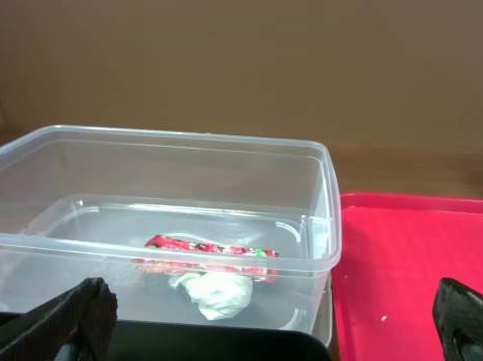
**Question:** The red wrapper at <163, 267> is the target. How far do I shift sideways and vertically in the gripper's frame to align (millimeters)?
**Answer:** To center the red wrapper at <163, 267> on the tool axis, the gripper moves 69 millimeters left and 70 millimeters down.

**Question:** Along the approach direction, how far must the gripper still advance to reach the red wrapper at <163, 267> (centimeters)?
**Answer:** The approach depth from the fingertips to the red wrapper at <163, 267> is about 9.2 centimeters.

